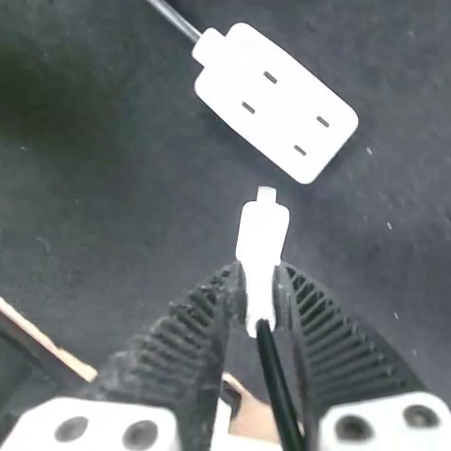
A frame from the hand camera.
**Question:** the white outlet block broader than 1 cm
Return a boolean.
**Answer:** true

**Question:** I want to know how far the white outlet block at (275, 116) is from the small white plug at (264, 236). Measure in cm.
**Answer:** 4.4 cm

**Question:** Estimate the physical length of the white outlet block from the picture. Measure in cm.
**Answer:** 6.2 cm

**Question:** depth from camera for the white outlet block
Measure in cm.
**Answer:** 15.4 cm

